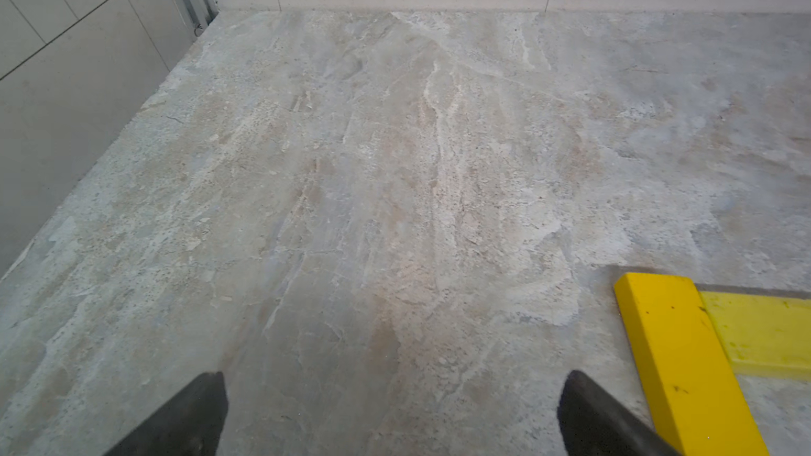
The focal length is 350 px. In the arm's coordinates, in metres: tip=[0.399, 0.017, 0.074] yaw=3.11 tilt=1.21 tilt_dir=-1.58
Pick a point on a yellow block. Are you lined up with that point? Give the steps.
Yellow block: pixel (701, 415)
Going straight down, the gripper lands at: (400, 430)
Offset right in the picture ≈ 0.114 m
Offset up in the picture ≈ 0.002 m
Picture right, in the arm's axes = (cos(yaw), sin(yaw)) = (cos(3.11), sin(3.11)) = (-1.000, 0.032)
Picture up, in the arm's axes = (-sin(yaw), cos(yaw)) = (-0.032, -1.000)
Move = offset right · picture right + offset up · picture up = 0.114 · (-1.000, 0.032) + 0.002 · (-0.032, -1.000) = (-0.114, 0.002) m
Goal = tip + move = (0.399, 0.017) + (-0.114, 0.002) = (0.285, 0.019) m
Length of the move = √((-0.114)² + 0.002²) = 0.114 m
Lined up (within 0.02 m)? 0.114 ≥ 0.02, so no
